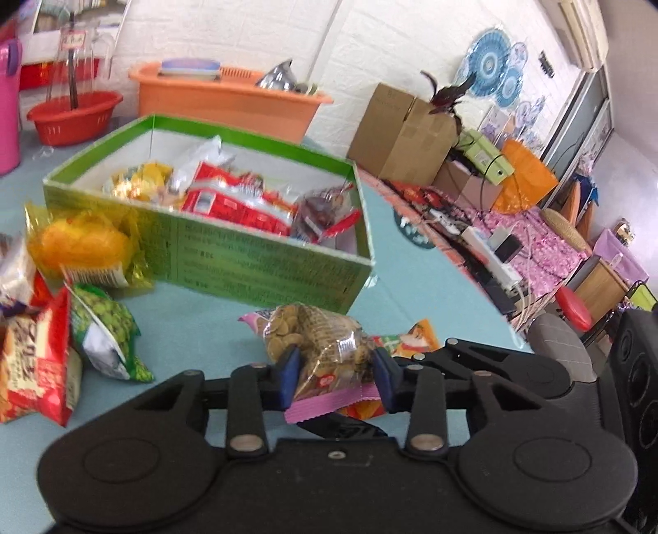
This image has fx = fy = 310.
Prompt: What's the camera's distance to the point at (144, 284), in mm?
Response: 195

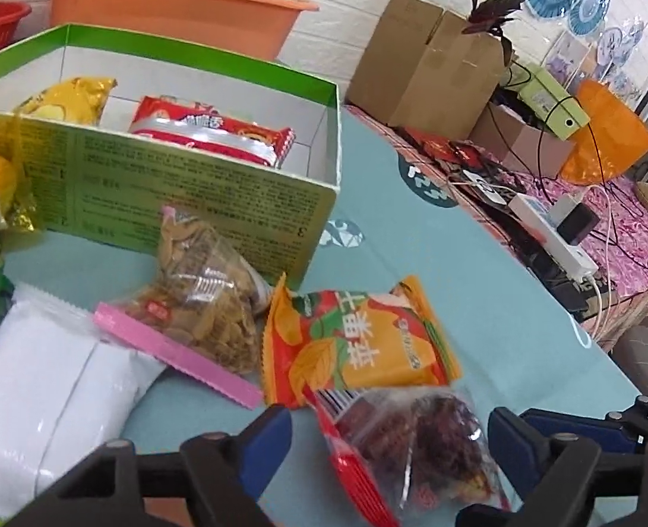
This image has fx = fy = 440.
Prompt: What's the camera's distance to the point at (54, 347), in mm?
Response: 137

